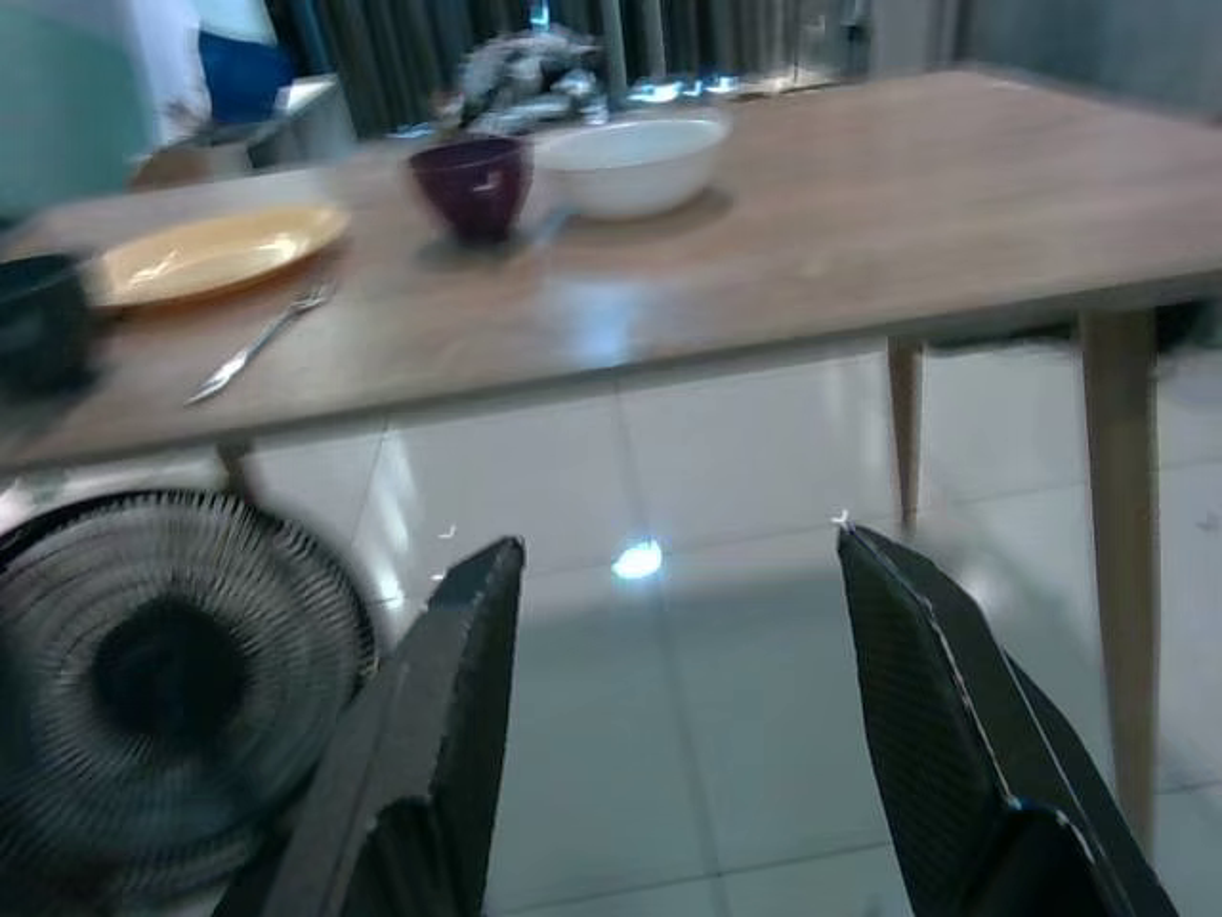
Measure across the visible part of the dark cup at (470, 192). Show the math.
Actual size ≈ 6.9 cm
Endpoints: (430, 203), (527, 179)
Size in the image = √((527 - 430)² + (203 - 179)²) = 100 px
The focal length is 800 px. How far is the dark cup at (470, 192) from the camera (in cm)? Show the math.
Distance = focal length · actual size / size in the image = 800 · 6.9 / 100 = 55.2 cm
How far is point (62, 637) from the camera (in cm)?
62.1
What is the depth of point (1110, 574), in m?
0.623
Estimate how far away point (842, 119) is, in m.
0.785
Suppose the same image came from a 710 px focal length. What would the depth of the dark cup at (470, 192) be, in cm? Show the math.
Distance = focal length · actual size / size in the image = 710 · 6.9 / 100 = 49.0 cm
